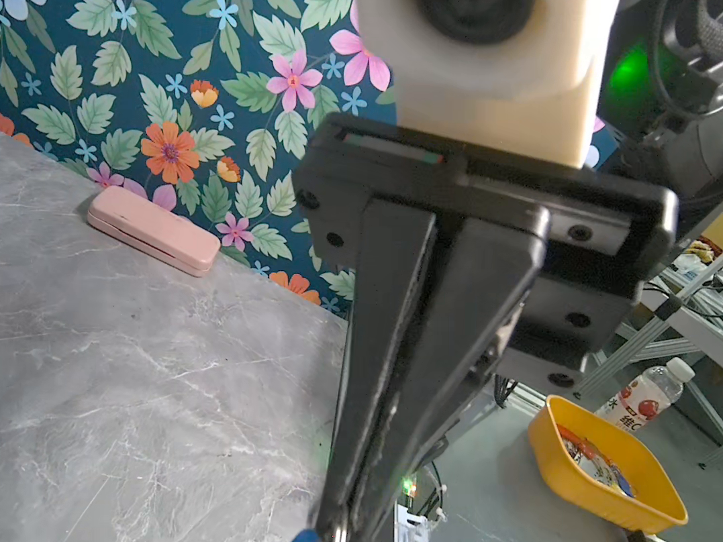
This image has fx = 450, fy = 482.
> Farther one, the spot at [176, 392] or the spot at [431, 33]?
The spot at [176, 392]
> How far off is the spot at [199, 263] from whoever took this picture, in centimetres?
60.2 cm
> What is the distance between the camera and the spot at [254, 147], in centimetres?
68.2 cm
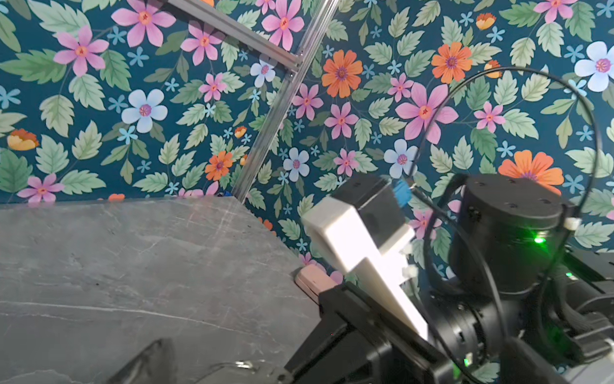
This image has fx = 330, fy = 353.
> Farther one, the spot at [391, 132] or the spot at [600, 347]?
The spot at [391, 132]
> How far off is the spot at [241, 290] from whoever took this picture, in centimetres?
66.7 cm
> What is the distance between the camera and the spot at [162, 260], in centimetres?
63.2 cm
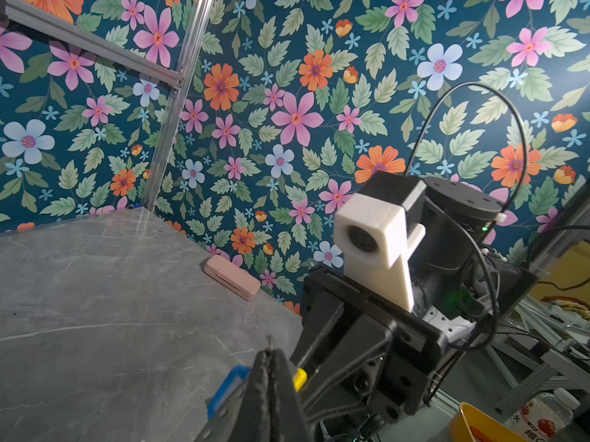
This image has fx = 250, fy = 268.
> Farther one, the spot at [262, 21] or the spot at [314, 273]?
The spot at [262, 21]
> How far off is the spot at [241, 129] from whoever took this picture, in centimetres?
72.8 cm
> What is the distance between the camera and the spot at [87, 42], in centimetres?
44.6 cm
